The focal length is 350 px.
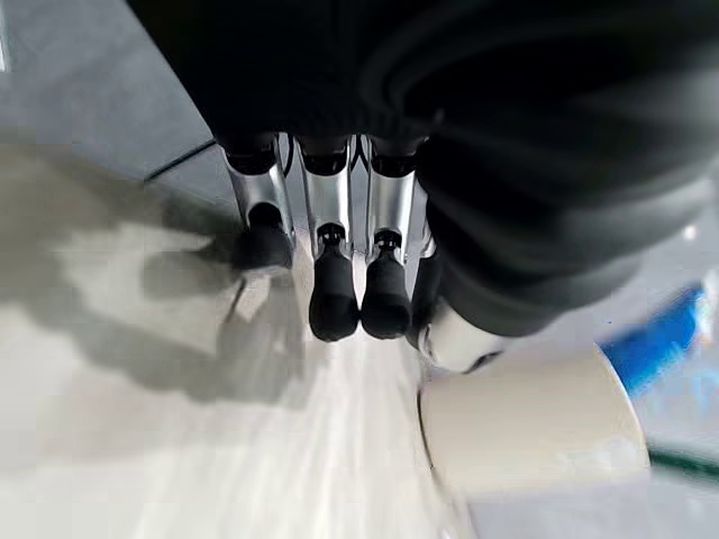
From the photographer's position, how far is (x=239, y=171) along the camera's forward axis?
112 mm

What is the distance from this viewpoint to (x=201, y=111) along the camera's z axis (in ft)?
0.256

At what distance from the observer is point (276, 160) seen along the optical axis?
0.377 ft

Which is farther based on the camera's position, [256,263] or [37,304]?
[256,263]

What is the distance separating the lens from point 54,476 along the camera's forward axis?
0.211ft

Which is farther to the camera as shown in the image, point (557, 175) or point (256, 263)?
point (256, 263)

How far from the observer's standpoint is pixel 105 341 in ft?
0.279

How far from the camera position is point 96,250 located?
0.313 feet

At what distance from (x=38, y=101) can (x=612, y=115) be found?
70.4 centimetres

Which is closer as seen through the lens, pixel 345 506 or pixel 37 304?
pixel 37 304

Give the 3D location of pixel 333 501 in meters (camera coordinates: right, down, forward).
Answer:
(-0.013, 0.081, 0.135)

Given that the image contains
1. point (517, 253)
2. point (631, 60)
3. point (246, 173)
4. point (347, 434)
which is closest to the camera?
point (631, 60)

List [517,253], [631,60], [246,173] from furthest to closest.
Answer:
[246,173] → [517,253] → [631,60]

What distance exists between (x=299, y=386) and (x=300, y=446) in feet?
0.077

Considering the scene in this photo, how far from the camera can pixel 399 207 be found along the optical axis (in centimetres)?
13.6

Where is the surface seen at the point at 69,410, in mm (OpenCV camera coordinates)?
(-61, 25, 71)

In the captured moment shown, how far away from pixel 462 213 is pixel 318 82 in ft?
0.118

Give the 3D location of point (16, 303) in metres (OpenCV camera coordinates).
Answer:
(-0.074, 0.003, 0.074)

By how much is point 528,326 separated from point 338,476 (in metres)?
0.104

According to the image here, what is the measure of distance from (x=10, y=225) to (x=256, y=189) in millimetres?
62

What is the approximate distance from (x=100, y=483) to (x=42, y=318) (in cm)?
3.8

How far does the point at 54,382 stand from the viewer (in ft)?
0.235

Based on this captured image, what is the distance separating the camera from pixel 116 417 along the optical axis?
0.259ft
